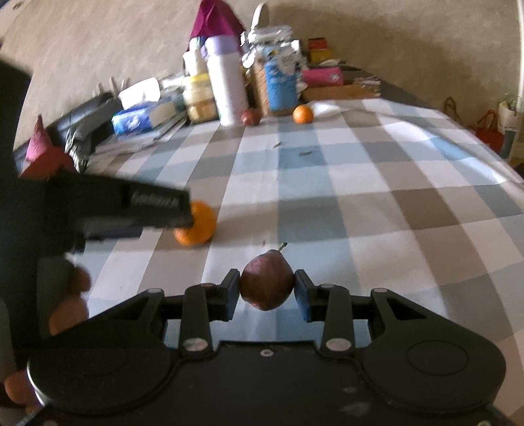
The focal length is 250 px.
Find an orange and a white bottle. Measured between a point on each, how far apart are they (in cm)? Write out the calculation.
Orange: pixel (202, 229), depth ≈ 21.8 cm
White bottle: pixel (226, 77), depth ≈ 42.3 cm
Offset across the image ≈ 28.5 cm
Depth offset = 42.3 − 21.8 = 20.5 cm
Distance = √(offset across the image² + depth offset²) = √(28.5² + 20.5²) = 35.1 cm
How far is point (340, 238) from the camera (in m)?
0.213
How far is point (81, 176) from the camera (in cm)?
7.2
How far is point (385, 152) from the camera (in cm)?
31.8
